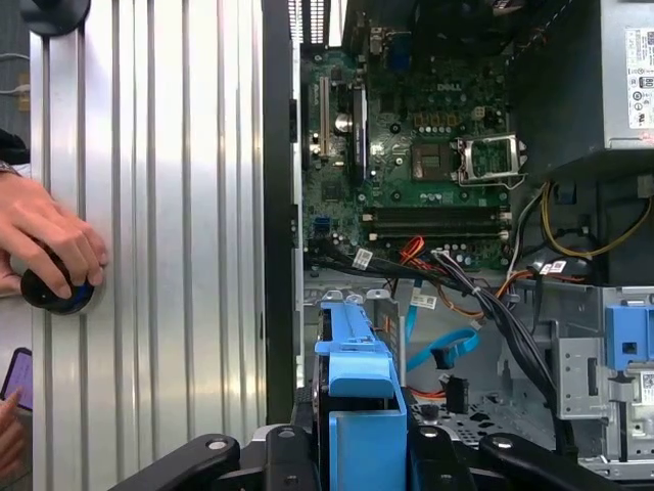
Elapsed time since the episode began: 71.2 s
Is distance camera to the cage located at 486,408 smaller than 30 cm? no
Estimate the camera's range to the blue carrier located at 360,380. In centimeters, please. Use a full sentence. Seen from the camera, the blue carrier located at 360,380 lies at a depth of 11.5 cm.
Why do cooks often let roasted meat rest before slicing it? Resting helps the meat hold on to more of its juices when it is cut.
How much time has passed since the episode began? 71.2 seconds
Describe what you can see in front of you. An open desktop computer case shows a green motherboard, bundles of cables and a metal power supply. A blue part sits near your black gripper at the bottom. To the left, a person's hand holds a round dark object on a ridged metal surface.
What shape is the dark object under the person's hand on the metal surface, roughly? Round
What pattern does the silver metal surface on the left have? Long parallel grooves
